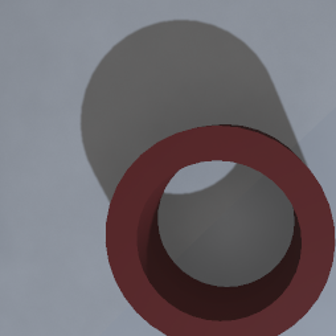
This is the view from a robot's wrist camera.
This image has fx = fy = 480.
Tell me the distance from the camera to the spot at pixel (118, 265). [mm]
Somewhere near 225mm.
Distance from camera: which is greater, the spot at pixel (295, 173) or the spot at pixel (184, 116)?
the spot at pixel (184, 116)
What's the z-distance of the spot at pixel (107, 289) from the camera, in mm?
It's 280mm away.
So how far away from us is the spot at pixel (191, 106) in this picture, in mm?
259mm or so.
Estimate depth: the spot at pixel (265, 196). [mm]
Roughly 257mm.
